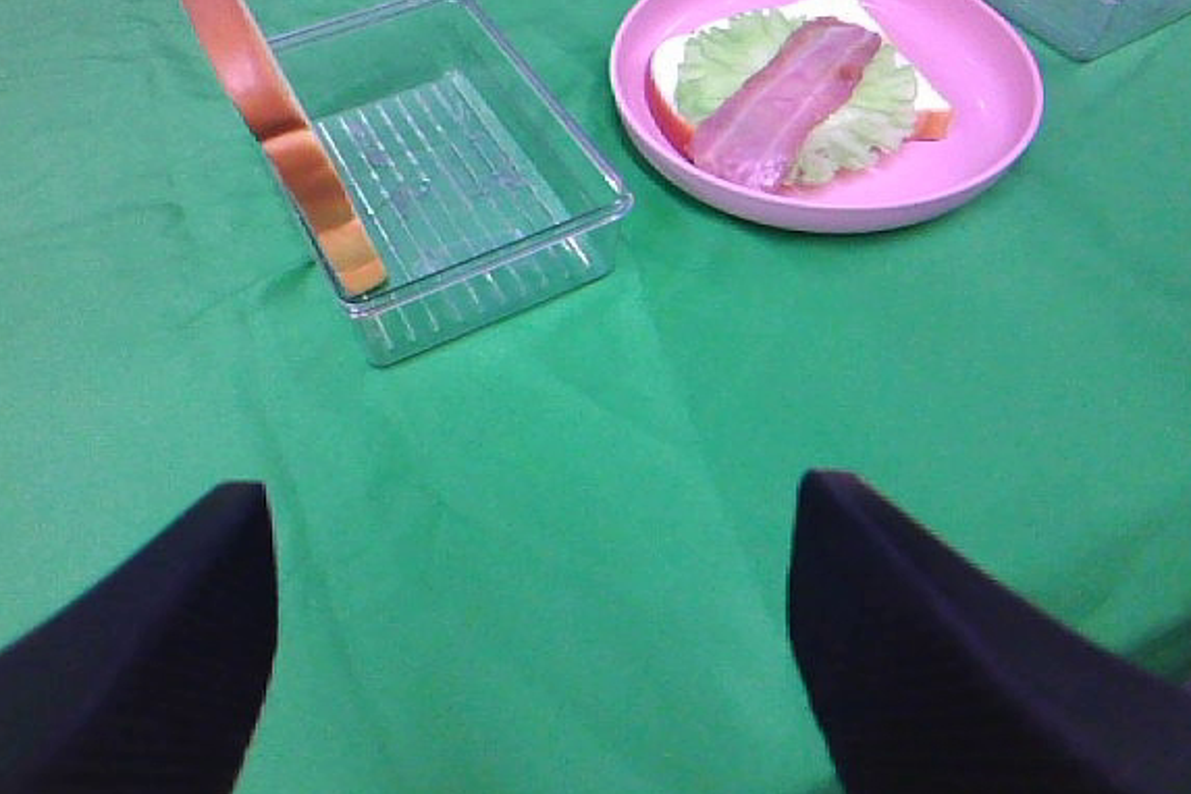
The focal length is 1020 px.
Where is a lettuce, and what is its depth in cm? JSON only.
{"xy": [876, 121], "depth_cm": 49.4}
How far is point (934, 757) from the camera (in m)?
0.09
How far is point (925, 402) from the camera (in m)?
0.42
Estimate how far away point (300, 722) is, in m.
0.35
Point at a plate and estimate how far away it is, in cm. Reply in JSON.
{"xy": [959, 42], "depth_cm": 54.9}
